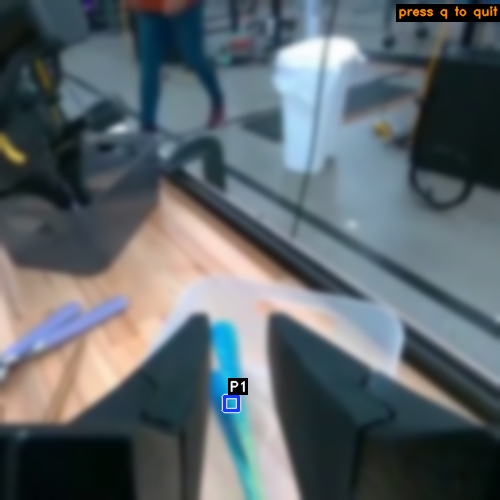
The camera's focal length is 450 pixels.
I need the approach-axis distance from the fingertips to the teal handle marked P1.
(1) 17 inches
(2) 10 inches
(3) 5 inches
(3) 5 inches

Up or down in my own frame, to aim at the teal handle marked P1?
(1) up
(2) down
(2) down

